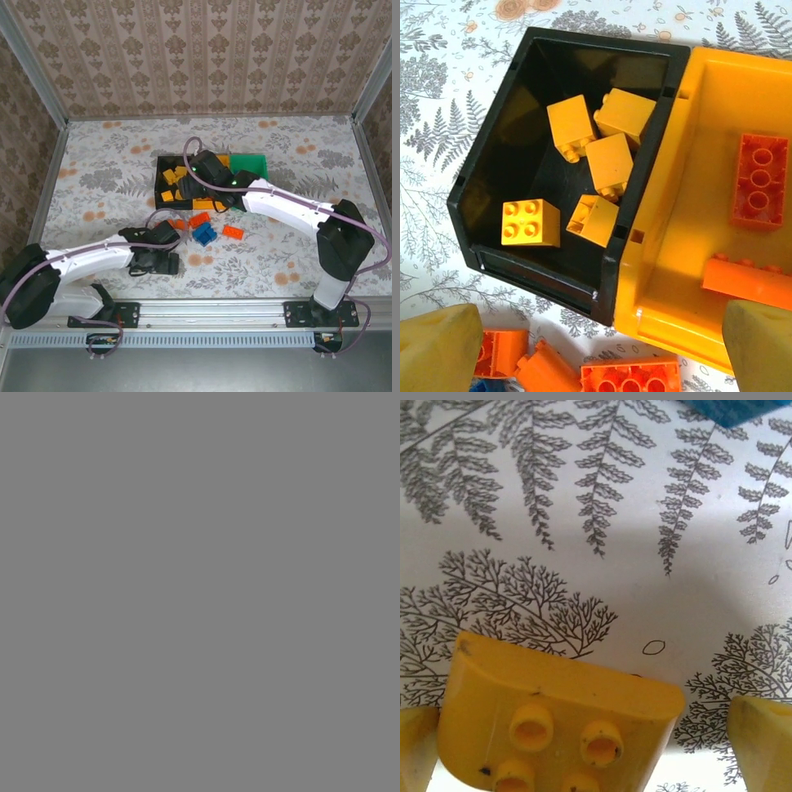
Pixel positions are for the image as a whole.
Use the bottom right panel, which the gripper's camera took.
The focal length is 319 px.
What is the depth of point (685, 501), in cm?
7.6
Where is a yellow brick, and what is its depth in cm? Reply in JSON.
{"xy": [550, 698], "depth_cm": 7.0}
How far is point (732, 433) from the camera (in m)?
0.072
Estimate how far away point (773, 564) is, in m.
0.081
